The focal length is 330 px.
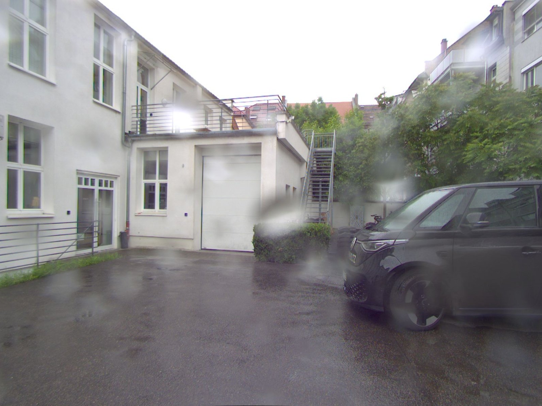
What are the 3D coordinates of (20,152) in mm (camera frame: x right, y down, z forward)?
(-7927, -1544, 10133)

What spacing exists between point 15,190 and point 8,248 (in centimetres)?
154

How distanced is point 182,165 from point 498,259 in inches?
385

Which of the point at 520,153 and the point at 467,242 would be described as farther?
the point at 520,153

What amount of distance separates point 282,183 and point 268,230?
3.79 metres

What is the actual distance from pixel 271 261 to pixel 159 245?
504 cm

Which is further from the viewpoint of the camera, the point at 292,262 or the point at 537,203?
the point at 292,262

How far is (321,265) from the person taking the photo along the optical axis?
8932mm

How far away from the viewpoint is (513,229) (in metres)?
4.24

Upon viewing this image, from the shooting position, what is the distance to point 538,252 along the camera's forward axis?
4.20 meters

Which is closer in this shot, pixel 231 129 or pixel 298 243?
pixel 298 243

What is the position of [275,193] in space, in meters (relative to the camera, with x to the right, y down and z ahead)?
(0.13, -0.32, 11.38)

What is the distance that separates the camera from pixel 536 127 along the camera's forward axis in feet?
42.9

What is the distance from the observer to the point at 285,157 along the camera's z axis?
13095 millimetres

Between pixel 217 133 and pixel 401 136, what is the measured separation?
35.8 feet

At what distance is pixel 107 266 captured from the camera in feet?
38.8

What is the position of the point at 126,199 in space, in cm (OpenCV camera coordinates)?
(-541, -12, 1215)

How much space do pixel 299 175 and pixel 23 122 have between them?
11.5m

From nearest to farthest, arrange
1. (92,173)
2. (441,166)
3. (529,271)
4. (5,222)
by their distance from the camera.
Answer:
(529,271) < (5,222) < (92,173) < (441,166)

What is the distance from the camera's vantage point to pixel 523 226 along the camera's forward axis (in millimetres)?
4238

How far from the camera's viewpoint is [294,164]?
15297mm

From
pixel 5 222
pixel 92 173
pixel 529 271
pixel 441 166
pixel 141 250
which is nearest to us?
pixel 529 271

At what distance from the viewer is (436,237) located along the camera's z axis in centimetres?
437
